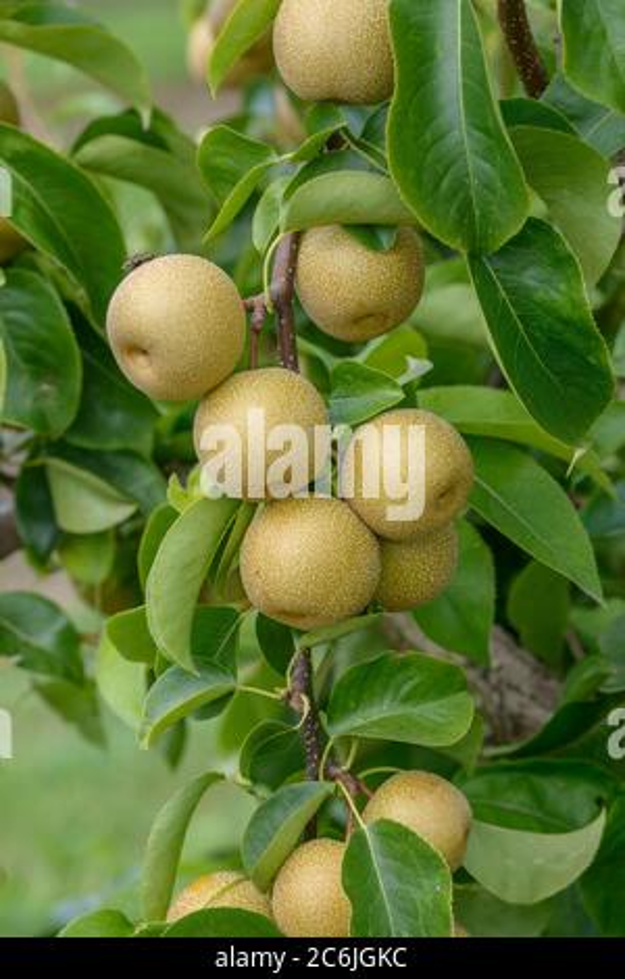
Does the gap between the lens and the green leaf at 544,330 exceed 2 m? No.
What depth does the camera see the cluster of pears at 298,532 at in m? Number only. 1.35
Judging from the image, how far is the brown russet pear at 178,328 from the green leaf at 544,330 in m? Number only. 0.18
Camera distance of the brown russet pear at 178,328 in m? Number only. 1.34
